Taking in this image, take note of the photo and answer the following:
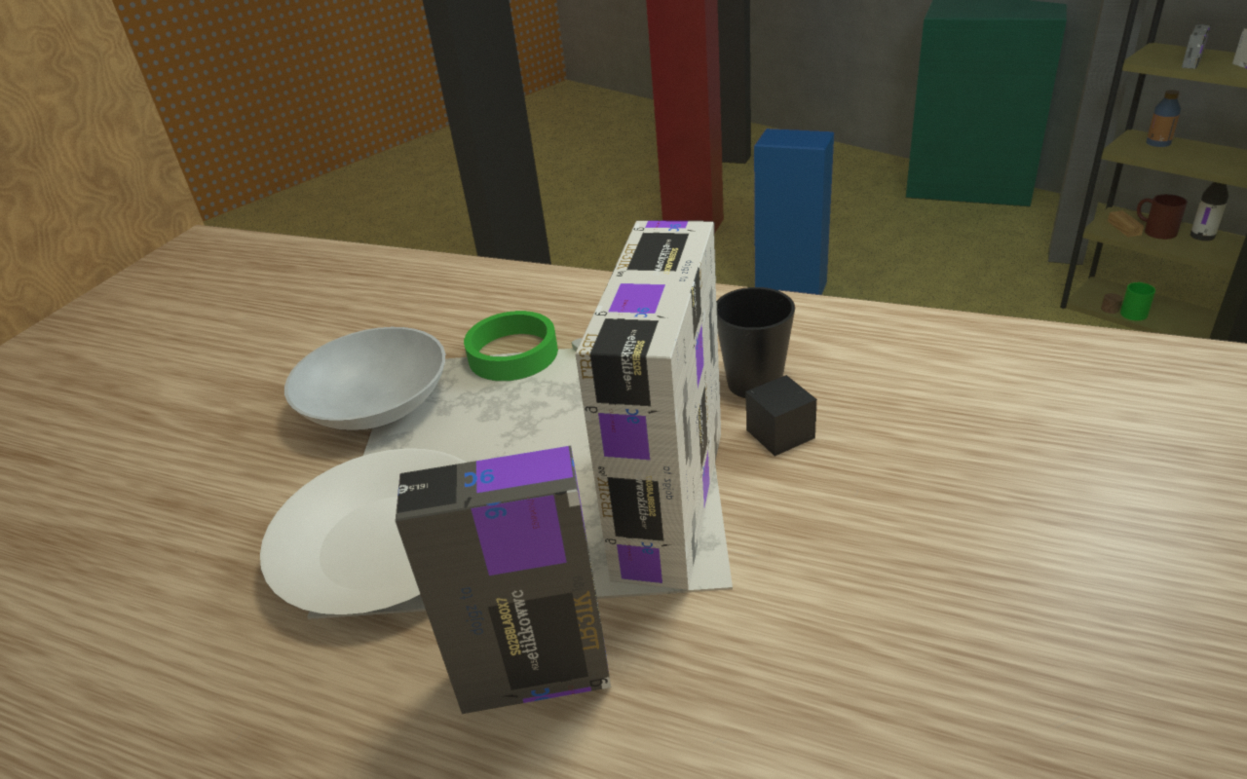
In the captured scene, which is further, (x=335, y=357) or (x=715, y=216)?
(x=715, y=216)

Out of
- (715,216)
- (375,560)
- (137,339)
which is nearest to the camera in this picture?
(375,560)

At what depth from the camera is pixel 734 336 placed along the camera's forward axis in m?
0.757

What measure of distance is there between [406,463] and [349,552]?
92 millimetres

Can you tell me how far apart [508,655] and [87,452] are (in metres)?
0.534

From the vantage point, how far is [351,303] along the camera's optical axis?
101.5cm

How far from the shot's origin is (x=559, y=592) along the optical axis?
0.512 metres

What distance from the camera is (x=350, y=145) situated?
384.4 cm

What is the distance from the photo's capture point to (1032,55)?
2.690 metres

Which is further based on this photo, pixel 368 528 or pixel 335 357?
pixel 335 357

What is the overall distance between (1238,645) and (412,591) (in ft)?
1.769

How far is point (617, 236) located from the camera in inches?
121.04

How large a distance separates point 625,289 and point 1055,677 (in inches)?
14.23

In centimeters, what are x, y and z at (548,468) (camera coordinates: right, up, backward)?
(-4.1, -4.3, -48.4)

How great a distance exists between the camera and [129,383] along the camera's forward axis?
0.922 m

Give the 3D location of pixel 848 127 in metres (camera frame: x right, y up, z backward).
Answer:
(0.887, 1.037, -3.492)

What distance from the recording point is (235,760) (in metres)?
0.555
